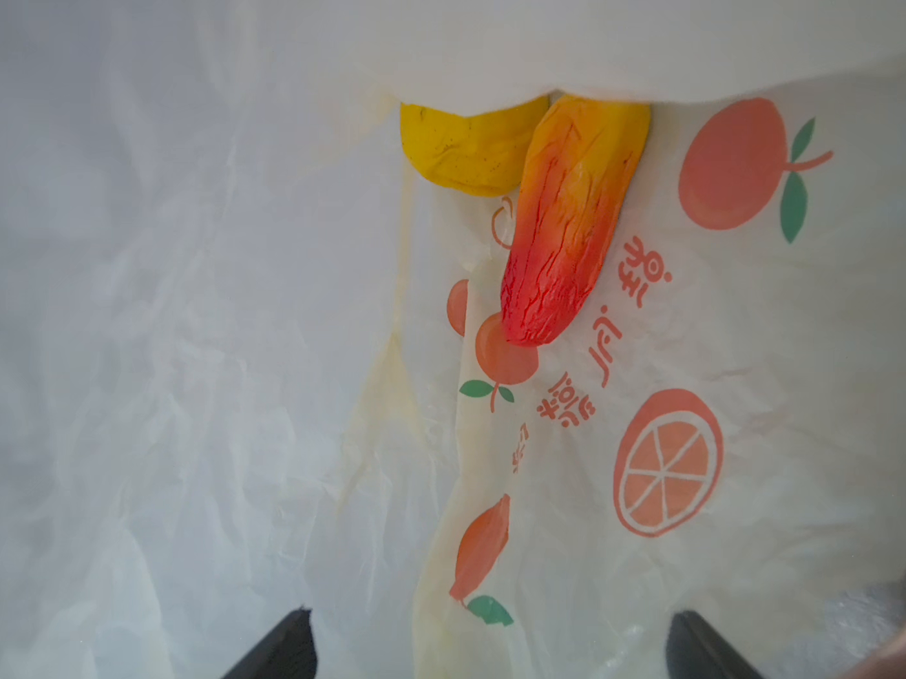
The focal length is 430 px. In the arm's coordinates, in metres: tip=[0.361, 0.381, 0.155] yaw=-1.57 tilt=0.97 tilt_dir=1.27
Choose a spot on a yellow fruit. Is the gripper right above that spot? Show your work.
Yellow fruit: at (466, 154)
Where the gripper would land: (781, 479)
Gap right in the image ≈ -0.145 m
Gap up in the image ≈ 0.133 m
Image right, in the arm's axes = (cos(yaw), sin(yaw)) = (cos(-1.57), sin(-1.57)) = (0.001, -1.000)
Image up, in the arm's axes = (-sin(yaw), cos(yaw)) = (1.000, 0.001)
Move = gap right × image right + gap up × image up = -0.145 × (0.001, -1.000) + 0.133 × (1.000, 0.001) = (0.133, 0.145) m
Goal = tip + move = (0.361, 0.381) + (0.133, 0.145) = (0.494, 0.526) m
Length of the move = √(0.133² + 0.145²) = 0.197 m
Lined up (within 0.02 m)? 0.197 ≥ 0.02, so no
